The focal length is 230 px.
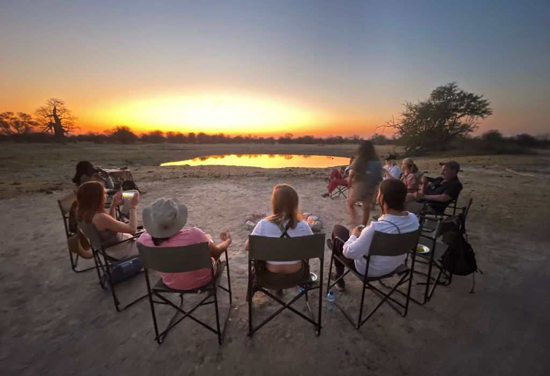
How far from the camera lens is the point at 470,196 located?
13.2 feet

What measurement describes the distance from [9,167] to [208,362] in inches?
853

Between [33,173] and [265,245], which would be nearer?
[265,245]

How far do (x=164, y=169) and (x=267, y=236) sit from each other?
49.9 ft

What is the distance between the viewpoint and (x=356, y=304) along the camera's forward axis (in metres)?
2.95

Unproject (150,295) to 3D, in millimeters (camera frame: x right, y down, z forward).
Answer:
(-1228, 1054, 2289)

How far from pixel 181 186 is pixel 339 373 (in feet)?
29.4

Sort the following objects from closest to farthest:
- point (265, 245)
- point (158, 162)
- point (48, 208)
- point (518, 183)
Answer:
point (265, 245), point (48, 208), point (518, 183), point (158, 162)

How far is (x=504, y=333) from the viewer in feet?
8.11

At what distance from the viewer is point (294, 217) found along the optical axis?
2.37 meters

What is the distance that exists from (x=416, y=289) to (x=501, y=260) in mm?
2001

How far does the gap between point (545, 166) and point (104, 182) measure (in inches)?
822

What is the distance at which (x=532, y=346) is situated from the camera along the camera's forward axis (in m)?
2.32

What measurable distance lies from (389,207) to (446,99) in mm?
32246

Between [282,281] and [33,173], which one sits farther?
[33,173]

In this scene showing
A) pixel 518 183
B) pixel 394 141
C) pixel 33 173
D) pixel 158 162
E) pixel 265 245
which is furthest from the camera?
pixel 394 141

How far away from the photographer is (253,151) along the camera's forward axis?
46.4 m

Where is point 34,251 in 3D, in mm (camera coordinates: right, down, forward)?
(-4388, 1162, 4250)

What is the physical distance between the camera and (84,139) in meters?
46.7

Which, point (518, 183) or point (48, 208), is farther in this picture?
point (518, 183)

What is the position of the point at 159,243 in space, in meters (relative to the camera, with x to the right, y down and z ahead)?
(-1.10, 0.53, 2.22)

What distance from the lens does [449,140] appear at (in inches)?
1045

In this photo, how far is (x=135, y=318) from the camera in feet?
8.93
